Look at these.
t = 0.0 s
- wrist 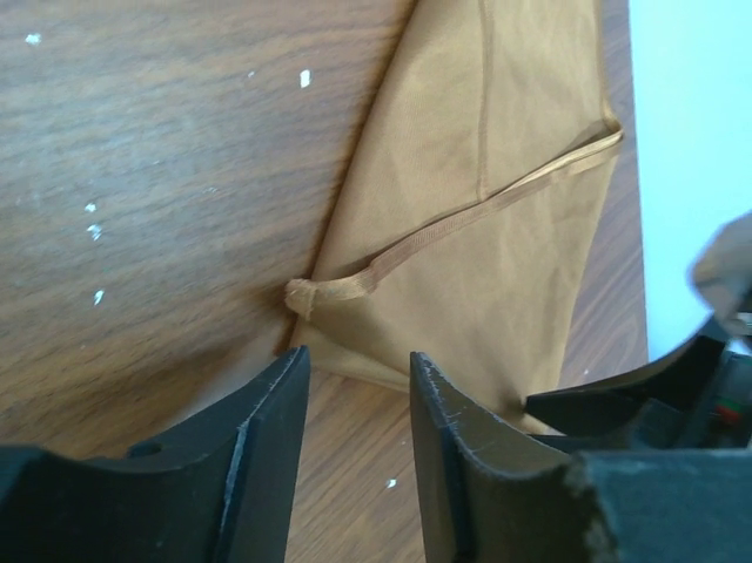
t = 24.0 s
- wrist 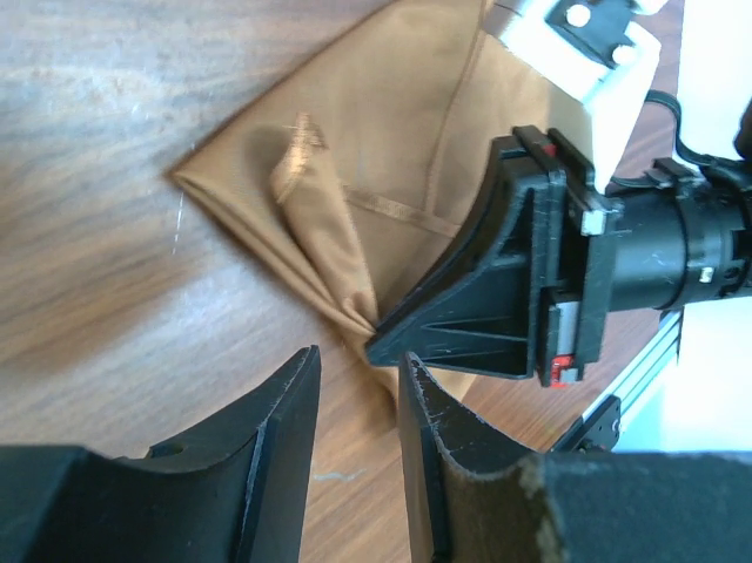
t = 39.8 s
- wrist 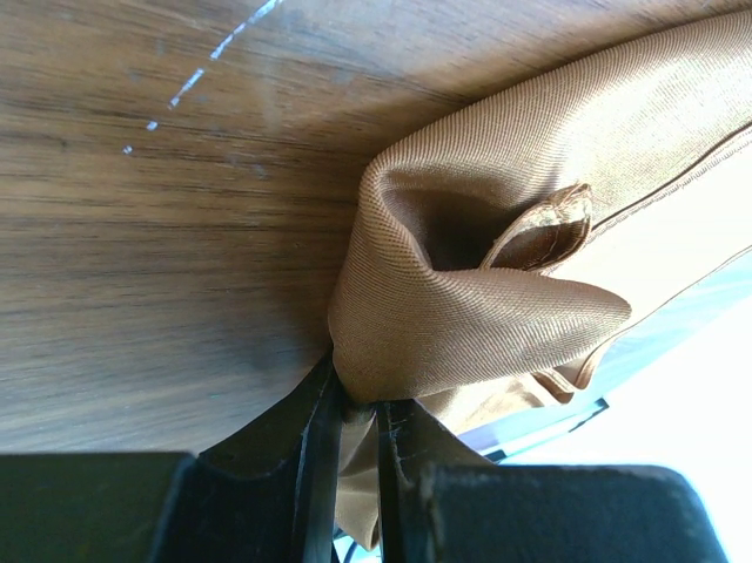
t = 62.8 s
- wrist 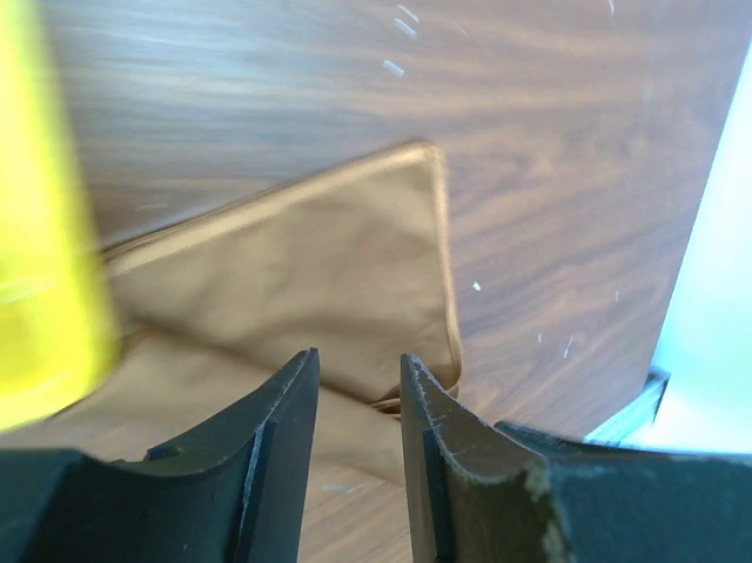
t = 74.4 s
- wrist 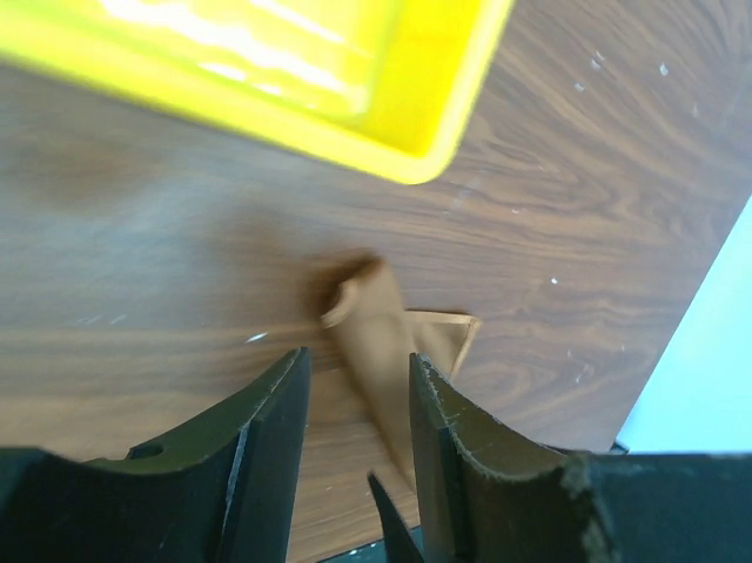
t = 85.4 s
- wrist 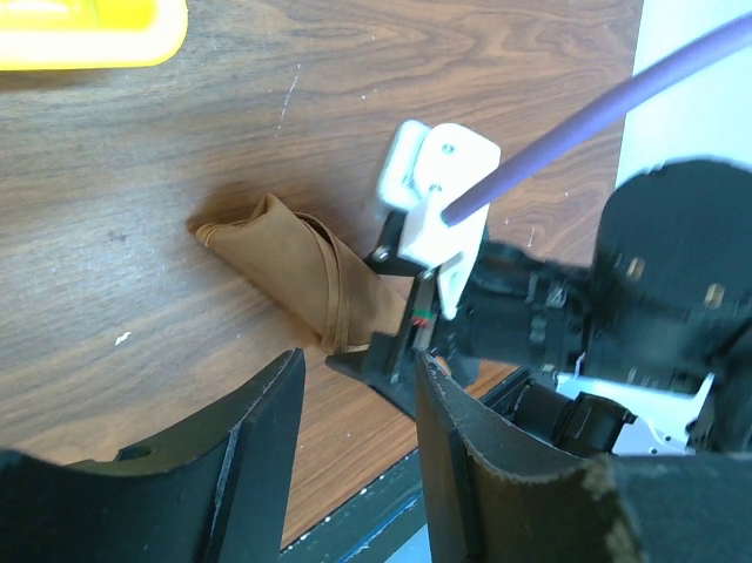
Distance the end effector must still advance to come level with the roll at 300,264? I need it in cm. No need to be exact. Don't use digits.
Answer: eleven centimetres
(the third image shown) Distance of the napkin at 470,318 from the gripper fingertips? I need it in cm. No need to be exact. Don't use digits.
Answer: seven centimetres
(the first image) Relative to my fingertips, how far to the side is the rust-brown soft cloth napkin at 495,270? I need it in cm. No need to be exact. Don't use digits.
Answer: right: eight centimetres
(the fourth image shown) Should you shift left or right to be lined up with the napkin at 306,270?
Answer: left
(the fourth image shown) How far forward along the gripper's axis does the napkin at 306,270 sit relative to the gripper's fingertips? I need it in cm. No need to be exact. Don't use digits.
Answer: nine centimetres
